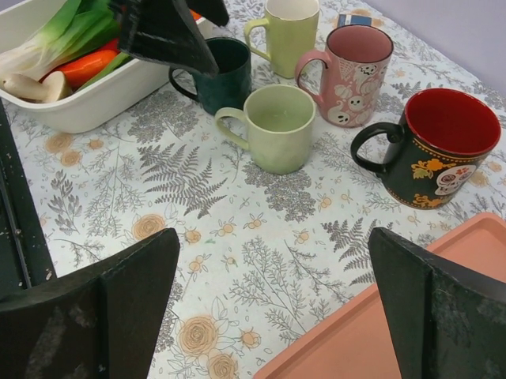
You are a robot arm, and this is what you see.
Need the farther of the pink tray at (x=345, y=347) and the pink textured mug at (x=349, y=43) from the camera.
That's the pink textured mug.
